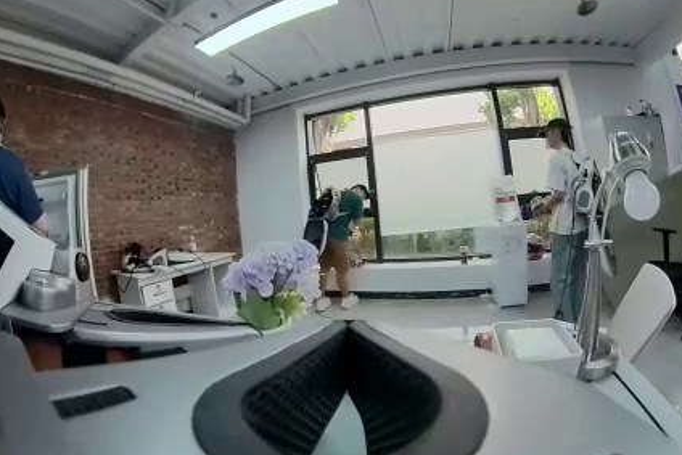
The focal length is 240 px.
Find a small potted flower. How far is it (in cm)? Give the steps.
Pixel: (272, 283)
Endpoints: (236, 308), (317, 258)
Span in the image = sqrt((317 - 236)^2 + (308 - 258)^2) = 95 px
Physical span: about 12.4 cm
Depth = focal length * physical span / span in the image = 240 * 12.4 / 95 = 31.3 cm
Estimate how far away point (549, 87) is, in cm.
245.5
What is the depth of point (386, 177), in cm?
308.1
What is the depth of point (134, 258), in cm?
178.7
